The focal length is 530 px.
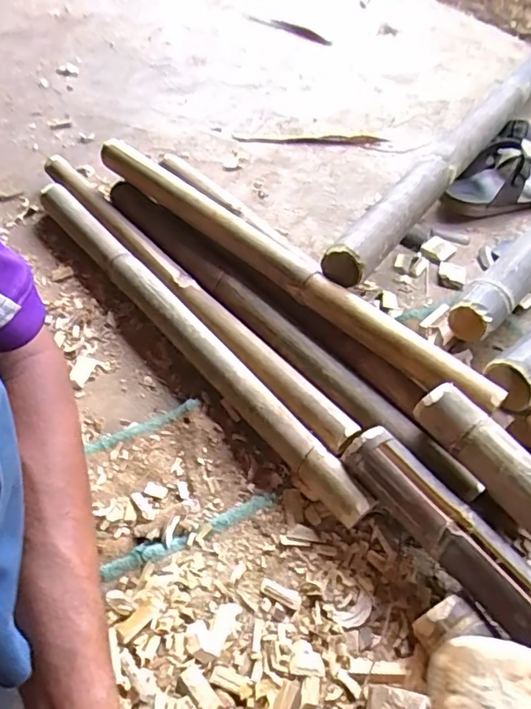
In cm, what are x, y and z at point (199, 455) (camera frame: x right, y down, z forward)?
(-7.2, 11.1, 58.8)

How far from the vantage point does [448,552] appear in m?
0.483

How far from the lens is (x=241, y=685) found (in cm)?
45.8

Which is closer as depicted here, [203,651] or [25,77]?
[203,651]

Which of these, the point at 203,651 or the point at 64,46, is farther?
the point at 64,46

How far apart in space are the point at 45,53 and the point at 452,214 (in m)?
0.916

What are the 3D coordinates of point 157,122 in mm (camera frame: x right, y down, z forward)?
(-203, -437, 1003)

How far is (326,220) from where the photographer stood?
2.830 ft

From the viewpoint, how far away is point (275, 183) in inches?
36.00

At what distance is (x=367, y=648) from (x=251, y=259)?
450 mm

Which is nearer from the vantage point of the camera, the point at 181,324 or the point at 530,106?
the point at 181,324

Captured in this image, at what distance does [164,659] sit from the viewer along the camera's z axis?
465 millimetres

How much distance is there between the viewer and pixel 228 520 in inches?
21.64

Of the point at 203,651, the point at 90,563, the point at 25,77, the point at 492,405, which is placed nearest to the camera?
the point at 90,563

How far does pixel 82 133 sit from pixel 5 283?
810 millimetres

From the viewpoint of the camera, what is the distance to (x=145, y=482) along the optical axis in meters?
0.571

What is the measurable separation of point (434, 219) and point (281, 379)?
17.69 inches

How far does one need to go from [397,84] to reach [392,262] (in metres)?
0.554

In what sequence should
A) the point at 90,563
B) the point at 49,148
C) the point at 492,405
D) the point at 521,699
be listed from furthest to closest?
the point at 49,148
the point at 492,405
the point at 90,563
the point at 521,699

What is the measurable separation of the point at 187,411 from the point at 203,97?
0.748 m

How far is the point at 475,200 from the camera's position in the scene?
867 millimetres

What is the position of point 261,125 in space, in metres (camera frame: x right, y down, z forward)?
(-0.008, -0.447, 1.041)

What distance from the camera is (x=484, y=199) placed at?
0.868 metres
